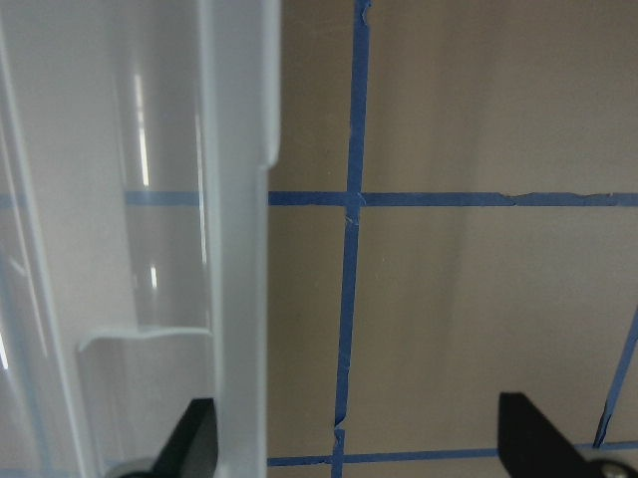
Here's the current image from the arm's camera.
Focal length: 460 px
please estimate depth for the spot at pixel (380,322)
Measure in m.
0.359 metres.
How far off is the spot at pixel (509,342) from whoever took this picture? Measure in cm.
37.5 centimetres.
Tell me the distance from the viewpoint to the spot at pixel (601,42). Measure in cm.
29.0 centimetres.
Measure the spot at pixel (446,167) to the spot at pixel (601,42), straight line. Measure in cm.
12.2 centimetres.
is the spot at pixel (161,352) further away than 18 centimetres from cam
Yes.
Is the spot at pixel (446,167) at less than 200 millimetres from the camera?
No.
